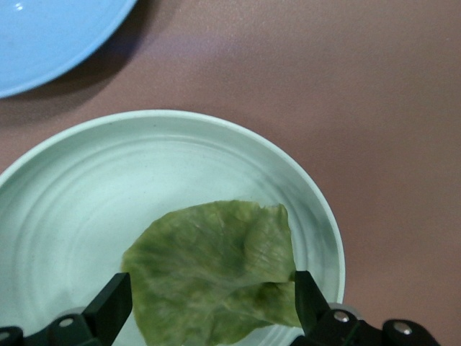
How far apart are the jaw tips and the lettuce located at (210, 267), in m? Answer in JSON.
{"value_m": 0.016}
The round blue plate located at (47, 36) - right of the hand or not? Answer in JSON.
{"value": false}
